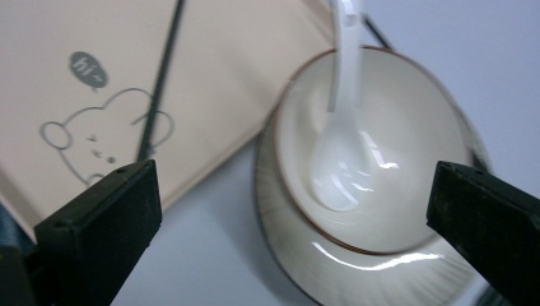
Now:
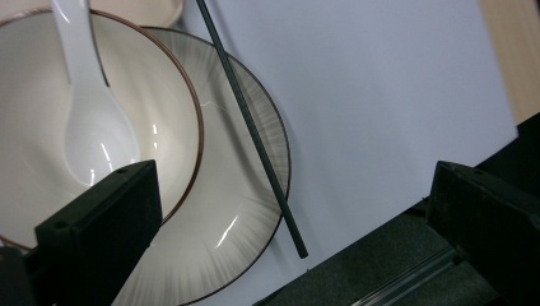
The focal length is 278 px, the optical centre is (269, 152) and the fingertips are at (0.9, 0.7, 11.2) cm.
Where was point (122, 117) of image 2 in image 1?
[360, 142]
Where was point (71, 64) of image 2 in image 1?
[338, 93]
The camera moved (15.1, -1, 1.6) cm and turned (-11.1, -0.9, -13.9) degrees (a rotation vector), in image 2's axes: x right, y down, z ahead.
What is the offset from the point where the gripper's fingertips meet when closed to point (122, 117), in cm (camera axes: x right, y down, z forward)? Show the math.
In image 1: (360, 142)
Lens distortion: small
Without the rotation = (360, 142) rotated by (11.1, 0.9, 13.9) degrees = (373, 111)
Shift in x = 373 − 122 = 251 px
Pixels from centre = 373 − 269 = 104 px
Depth = (focal length × move right − pixels from centre × move ahead) / shift = (278 × 15.1 − 104 × 1.6) / 251 = (4197.8 − 166.4) / 251 = 4031.4 / 251 = 16.1 cm
Right of the camera = (x − centre x) × depth / focal length = (122 − 269) × 16.1 / 278 = -8.5 cm
Down from the camera = (y − centre y) × depth / focal length = (117 − 152) × 16.1 / 278 = -2.0 cm
Offset = (right, down, depth) − fingertips = (-8.5, -2.0, 16.1) − (0.9, 0.7, 11.2) = (-9.4, -2.7, 4.9) cm
Would the fingertips close on that exact spot? no
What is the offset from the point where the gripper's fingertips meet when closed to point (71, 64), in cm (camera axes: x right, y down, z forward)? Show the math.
In image 1: (338, 93)
Lens distortion: small
Without the rotation = (338, 93) rotated by (11.1, 0.9, 13.9) degrees = (366, 54)
Shift in x = 366 − 71 = 295 px
Pixels from centre = 366 − 269 = 97 px
Depth = (focal length × move right − pixels from centre × move ahead) / shift = (278 × 15.1 − 97 × 1.6) / 295 = (4197.8 − 155.2) / 295 = 4042.6 / 295 = 13.7 cm
Right of the camera ≈ -9.9 cm
Down from the camera ≈ -4.4 cm
Offset = (right, down, depth) − fingertips = (-9.9, -4.4, 13.7) − (0.9, 0.7, 11.2) = (-10.8, -5.1, 2.5) cm
Would the fingertips close on that exact spot? no
